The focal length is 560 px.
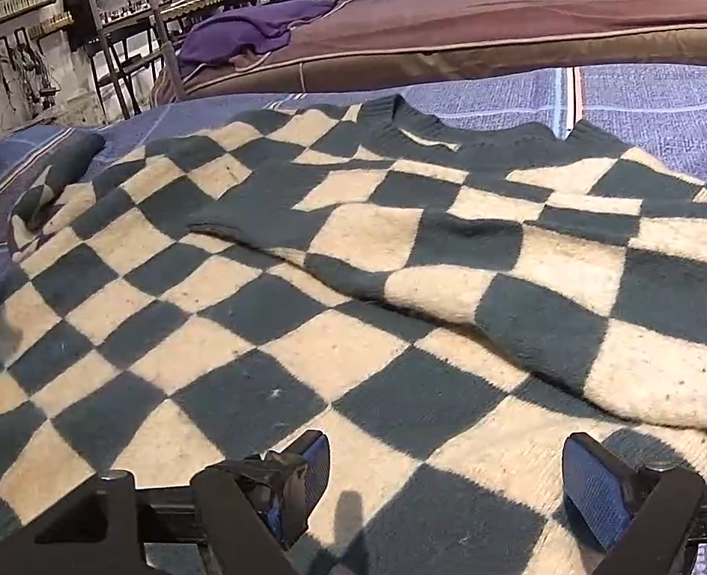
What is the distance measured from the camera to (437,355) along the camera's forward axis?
0.801 ft

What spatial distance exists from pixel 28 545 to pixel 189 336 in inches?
8.48

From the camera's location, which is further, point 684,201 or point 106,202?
point 106,202

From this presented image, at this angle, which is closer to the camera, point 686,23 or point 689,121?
point 689,121

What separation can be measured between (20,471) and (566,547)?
238mm

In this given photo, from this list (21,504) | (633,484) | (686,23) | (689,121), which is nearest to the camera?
(633,484)

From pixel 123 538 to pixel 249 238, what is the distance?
283 mm

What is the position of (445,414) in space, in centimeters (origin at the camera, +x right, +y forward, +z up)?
(3.6, 21.4, -5.0)

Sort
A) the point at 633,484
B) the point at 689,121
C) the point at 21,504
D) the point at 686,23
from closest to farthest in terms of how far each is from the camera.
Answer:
1. the point at 633,484
2. the point at 21,504
3. the point at 689,121
4. the point at 686,23

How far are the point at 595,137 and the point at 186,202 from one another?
0.30 metres

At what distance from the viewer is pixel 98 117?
3.44m

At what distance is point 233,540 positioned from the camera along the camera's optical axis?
0.07m

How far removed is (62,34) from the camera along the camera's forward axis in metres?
3.17

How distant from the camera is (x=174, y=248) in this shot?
14.48 inches

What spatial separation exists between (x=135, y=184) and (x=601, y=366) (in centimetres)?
36.3

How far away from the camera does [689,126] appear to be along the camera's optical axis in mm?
369

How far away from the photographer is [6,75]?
2.60 metres

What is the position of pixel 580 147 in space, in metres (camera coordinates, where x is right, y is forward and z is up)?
(0.153, 0.355, 0.099)

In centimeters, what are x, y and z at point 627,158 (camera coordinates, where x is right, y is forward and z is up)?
(17.6, 32.8, 8.7)

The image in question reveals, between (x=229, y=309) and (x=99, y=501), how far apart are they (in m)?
0.21

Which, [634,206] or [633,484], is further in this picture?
[634,206]

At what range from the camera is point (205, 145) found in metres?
0.45

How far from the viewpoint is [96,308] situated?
1.063 feet
